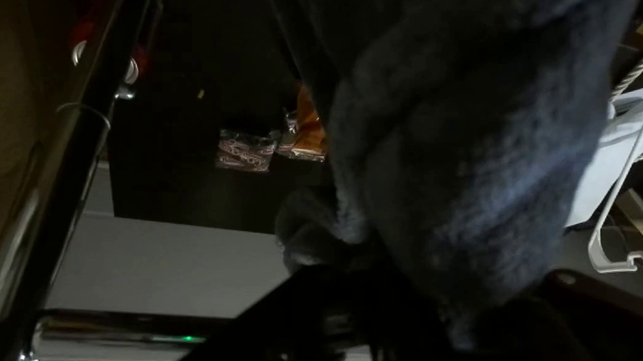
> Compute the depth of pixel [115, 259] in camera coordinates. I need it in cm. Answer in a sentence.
The depth of pixel [115, 259] is 118.7 cm.
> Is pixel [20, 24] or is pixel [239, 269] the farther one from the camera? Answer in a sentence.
Depth comparison of pixel [20, 24] and pixel [239, 269]: the farther is pixel [239, 269].
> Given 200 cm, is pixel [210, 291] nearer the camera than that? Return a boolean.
true
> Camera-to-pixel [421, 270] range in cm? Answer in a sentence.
Measured from the camera, pixel [421, 270] is 9.7 cm away.
